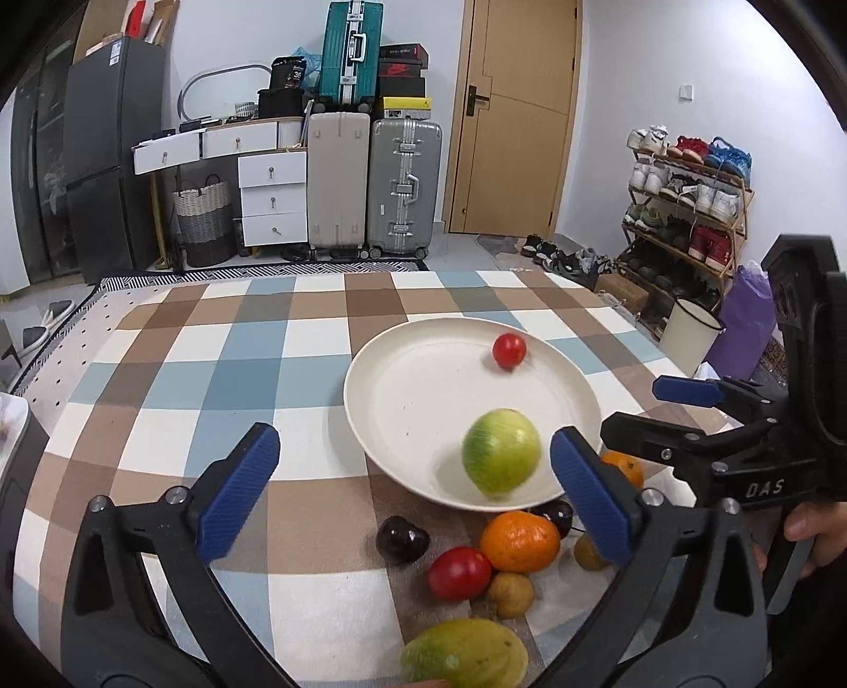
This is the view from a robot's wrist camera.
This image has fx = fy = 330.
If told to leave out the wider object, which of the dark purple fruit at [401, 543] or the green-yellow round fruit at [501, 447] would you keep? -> the dark purple fruit
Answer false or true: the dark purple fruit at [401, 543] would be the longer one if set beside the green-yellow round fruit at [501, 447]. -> false
